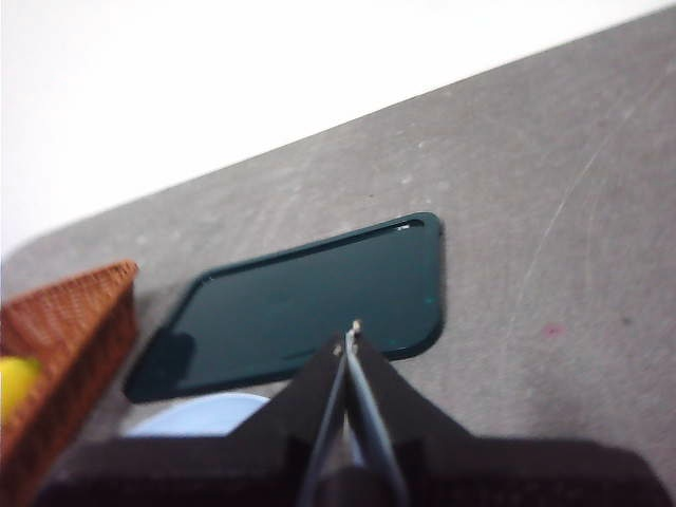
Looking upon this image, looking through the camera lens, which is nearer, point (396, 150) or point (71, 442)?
point (71, 442)

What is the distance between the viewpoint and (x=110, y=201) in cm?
92.2

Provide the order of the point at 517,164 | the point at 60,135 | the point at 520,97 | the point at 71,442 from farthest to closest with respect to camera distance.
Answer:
1. the point at 60,135
2. the point at 520,97
3. the point at 517,164
4. the point at 71,442

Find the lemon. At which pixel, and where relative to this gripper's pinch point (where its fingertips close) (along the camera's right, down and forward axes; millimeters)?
(12,383), offset (-258, 72, 244)

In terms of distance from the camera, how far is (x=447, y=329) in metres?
0.31

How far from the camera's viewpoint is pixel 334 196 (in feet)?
1.80

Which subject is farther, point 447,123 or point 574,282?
point 447,123

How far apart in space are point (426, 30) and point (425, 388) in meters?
0.57

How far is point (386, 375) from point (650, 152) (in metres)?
0.37

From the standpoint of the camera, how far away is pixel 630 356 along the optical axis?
24.2cm

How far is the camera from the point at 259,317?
0.40 m

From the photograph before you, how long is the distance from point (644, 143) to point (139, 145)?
2.513 ft

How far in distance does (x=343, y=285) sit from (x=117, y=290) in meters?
0.20

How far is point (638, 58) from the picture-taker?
519 mm

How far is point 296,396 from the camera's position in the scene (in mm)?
92

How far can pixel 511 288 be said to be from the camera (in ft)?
1.03

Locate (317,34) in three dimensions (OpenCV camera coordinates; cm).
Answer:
(-4.3, -31.9, 69.9)

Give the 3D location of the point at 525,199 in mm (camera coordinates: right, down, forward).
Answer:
(146, -43, 390)
